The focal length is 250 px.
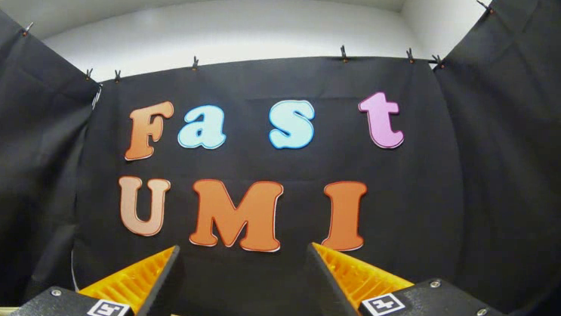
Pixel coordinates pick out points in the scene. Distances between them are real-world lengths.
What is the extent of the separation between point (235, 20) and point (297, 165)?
76.19 inches

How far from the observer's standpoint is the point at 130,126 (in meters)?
1.15

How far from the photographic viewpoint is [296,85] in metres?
1.07

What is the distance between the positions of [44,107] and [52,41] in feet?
9.83

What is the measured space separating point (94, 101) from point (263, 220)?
1.41m

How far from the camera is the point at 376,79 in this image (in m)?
1.01

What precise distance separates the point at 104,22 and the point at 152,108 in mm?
2592

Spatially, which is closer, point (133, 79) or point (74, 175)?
point (74, 175)

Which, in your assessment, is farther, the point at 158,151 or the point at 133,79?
the point at 133,79

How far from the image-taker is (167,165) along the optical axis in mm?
1018

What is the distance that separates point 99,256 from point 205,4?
110.81 inches

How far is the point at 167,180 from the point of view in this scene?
991 mm

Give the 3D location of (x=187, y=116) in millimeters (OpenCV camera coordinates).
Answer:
(-437, -228, 1101)

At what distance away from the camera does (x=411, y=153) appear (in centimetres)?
86.7

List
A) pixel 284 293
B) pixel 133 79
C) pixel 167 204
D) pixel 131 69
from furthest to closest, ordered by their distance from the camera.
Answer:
1. pixel 131 69
2. pixel 133 79
3. pixel 167 204
4. pixel 284 293

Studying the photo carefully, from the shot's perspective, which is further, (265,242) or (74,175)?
(74,175)

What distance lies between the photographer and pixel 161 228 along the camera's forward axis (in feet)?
3.01

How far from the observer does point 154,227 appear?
3.032 feet

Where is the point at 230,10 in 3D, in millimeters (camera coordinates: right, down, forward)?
(-452, -1736, 2081)

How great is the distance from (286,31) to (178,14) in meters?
1.26

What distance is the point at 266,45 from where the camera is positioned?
188.1 cm

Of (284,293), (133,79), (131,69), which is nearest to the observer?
(284,293)

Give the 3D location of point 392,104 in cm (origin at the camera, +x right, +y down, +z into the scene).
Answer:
(47.9, -24.6, 95.2)
